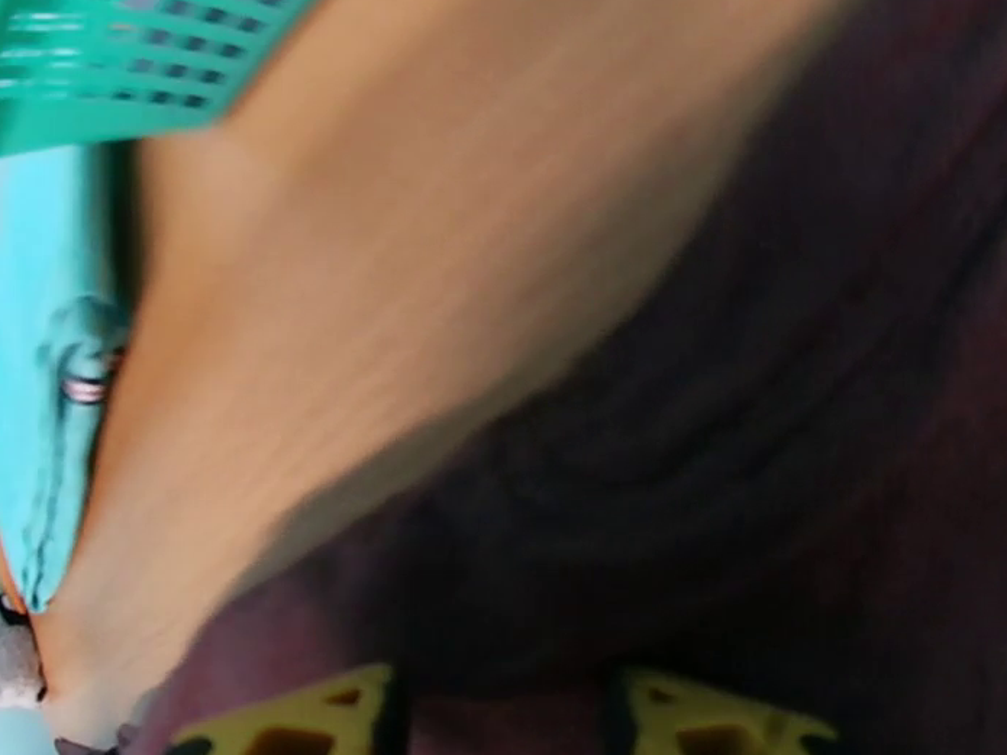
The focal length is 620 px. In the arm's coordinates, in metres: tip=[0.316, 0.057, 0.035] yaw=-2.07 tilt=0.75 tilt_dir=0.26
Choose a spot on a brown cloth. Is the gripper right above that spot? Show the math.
Brown cloth: pixel (793, 493)
Going straight down, the gripper lands at: (546, 676)
Gap right in the picture ≈ 0.039 m
Gap up in the picture ≈ 0.033 m
Picture right, in the arm's axes = (cos(yaw), sin(yaw)) = (cos(-2.07), sin(-2.07)) = (-0.479, -0.878)
Picture up, in the arm's axes = (-sin(yaw), cos(yaw)) = (0.878, -0.479)
Move = gap right × picture right + gap up × picture up = 0.039 × (-0.479, -0.878) + 0.033 × (0.878, -0.479) = (0.010, -0.050) m
Goal = tip + move = (0.316, 0.057) + (0.010, -0.050) = (0.326, 0.007) m
Distance to move = √(0.010² + (-0.050)²) = 0.051 m
Lined up (within 0.02 m)? 0.051 ≥ 0.02, so no
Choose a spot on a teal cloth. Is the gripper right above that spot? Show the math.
Teal cloth: pixel (52, 319)
Going straight down, the gripper lands at: (546, 676)
Gap right in the picture ≈ -0.188 m
Gap up in the picture ≈ 0.080 m
Picture right, in the arm's axes = (cos(yaw), sin(yaw)) = (cos(-2.07), sin(-2.07)) = (-0.479, -0.878)
Picture up, in the arm's axes = (-sin(yaw), cos(yaw)) = (0.878, -0.479)
Move = gap right × picture right + gap up × picture up = -0.188 × (-0.479, -0.878) + 0.080 × (0.878, -0.479) = (0.160, 0.127) m
Goal = tip + move = (0.316, 0.057) + (0.160, 0.127) = (0.476, 0.184) m
Distance to move = √(0.160² + 0.127²) = 0.204 m
Lined up (within 0.02 m)? 0.204 ≥ 0.02, so no
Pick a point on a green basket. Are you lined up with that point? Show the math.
Green basket: pixel (109, 34)
Going straight down, the gripper lands at: (546, 676)
Gap right in the picture ≈ -0.090 m
Gap up in the picture ≈ 0.141 m
Picture right, in the arm's axes = (cos(yaw), sin(yaw)) = (cos(-2.07), sin(-2.07)) = (-0.479, -0.878)
Picture up, in the arm's axes = (-sin(yaw), cos(yaw)) = (0.878, -0.479)
Move = gap right × picture right + gap up × picture up = -0.090 × (-0.479, -0.878) + 0.141 × (0.878, -0.479) = (0.167, 0.011) m
Goal = tip + move = (0.316, 0.057) + (0.167, 0.011) = (0.483, 0.068) m
Distance to move = √(0.167² + 0.011²) = 0.167 m
Lined up (within 0.02 m)? 0.167 ≥ 0.02, so no
